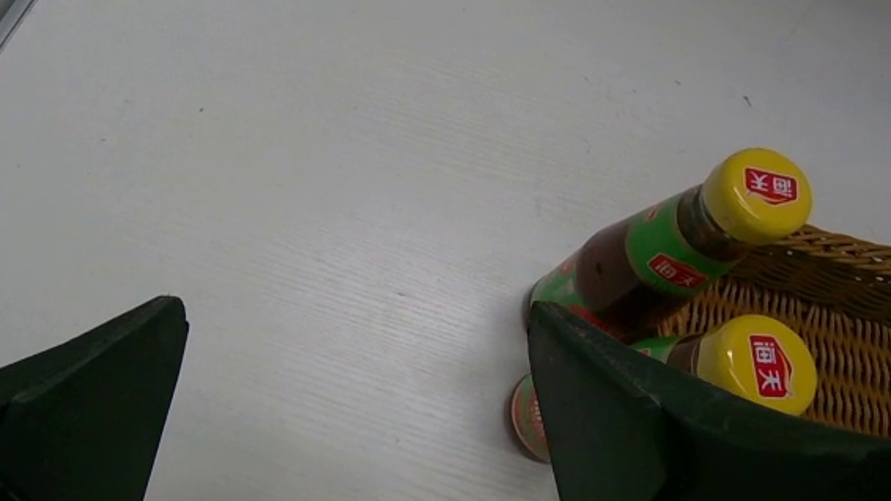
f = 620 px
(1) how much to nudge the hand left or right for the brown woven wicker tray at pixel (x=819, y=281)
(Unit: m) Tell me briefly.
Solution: Probably 0.277 metres to the right.
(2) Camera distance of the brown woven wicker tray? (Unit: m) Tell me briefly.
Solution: Roughly 0.376 metres from the viewpoint.
